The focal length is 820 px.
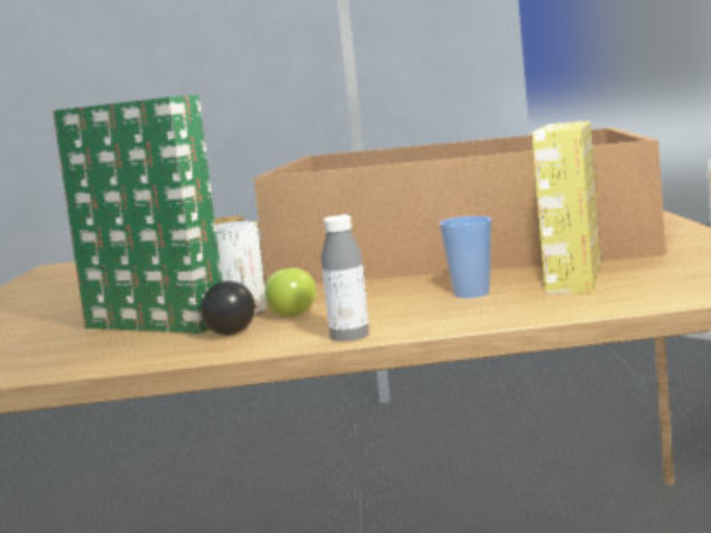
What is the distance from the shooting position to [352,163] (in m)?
1.612

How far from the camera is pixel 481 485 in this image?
2.421 m

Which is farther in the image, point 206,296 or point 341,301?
point 206,296

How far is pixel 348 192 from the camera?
4.045ft

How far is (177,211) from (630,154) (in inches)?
25.14

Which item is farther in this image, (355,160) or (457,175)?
(355,160)

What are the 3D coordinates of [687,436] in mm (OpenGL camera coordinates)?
(1027, -526, -2547)

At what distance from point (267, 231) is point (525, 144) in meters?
0.575

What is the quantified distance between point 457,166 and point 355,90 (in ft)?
5.819

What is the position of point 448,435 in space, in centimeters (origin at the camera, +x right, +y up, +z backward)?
(31.2, -55.6, -278.8)

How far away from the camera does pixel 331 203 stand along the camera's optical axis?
1.240 metres

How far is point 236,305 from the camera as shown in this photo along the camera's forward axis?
1006 millimetres

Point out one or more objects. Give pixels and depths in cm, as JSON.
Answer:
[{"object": "cup", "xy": [467, 255], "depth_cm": 105.9}, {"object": "box", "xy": [139, 213], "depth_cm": 106.6}, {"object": "bottle", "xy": [343, 282], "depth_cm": 93.7}, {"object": "ball", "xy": [227, 307], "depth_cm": 100.3}]

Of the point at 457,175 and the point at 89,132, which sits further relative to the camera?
the point at 457,175

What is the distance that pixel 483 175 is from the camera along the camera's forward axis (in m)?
1.200

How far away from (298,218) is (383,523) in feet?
4.247

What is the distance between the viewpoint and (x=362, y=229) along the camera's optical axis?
1242 millimetres

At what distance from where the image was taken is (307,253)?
4.139 ft
